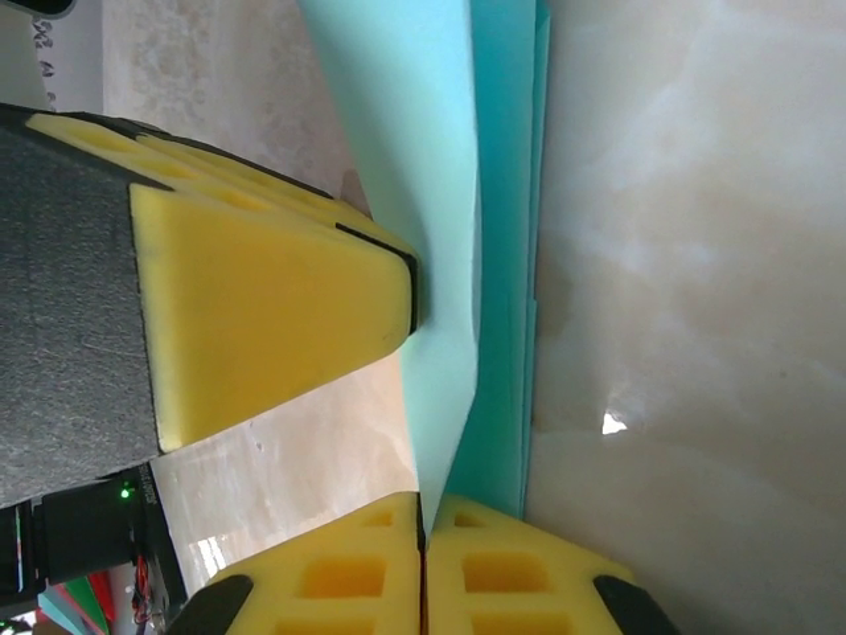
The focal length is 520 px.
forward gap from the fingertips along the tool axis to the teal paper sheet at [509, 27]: 1.8 cm
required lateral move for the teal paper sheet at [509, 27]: Right
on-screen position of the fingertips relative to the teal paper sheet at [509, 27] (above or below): Below
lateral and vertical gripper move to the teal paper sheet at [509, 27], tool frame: Right 1.2 cm and up 7.9 cm
